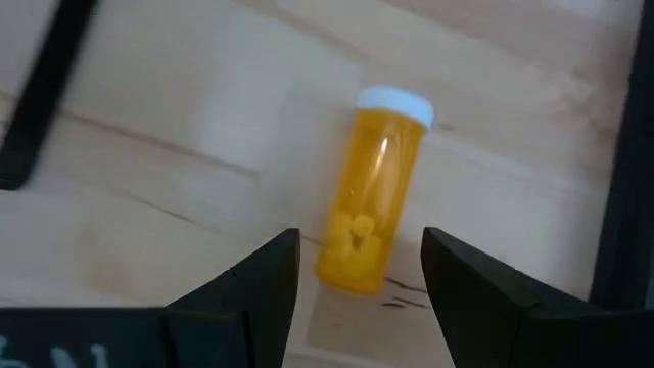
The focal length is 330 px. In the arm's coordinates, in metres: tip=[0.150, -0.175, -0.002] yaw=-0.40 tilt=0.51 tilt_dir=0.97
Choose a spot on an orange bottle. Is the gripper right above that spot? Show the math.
Orange bottle: pixel (373, 199)
Spot straight below the gripper: (363, 241)
Offset right in the picture ≈ 0.003 m
Offset up in the picture ≈ 0.014 m
Picture right, in the arm's axes = (cos(yaw), sin(yaw)) = (cos(-0.40), sin(-0.40)) = (0.921, -0.389)
Picture up, in the arm's axes = (-sin(yaw), cos(yaw)) = (0.389, 0.921)
Move = offset right * picture right + offset up * picture up = 0.003 * (0.921, -0.389) + 0.014 * (0.389, 0.921) = (0.008, 0.012) m
New position = tip + move = (0.150, -0.175) + (0.008, 0.012) = (0.158, -0.163) m
Length of the move = sqrt(0.008^2 + 0.012^2) = 0.014 m
Lined up (within 0.02 m)? 0.014 < 0.02, so yes
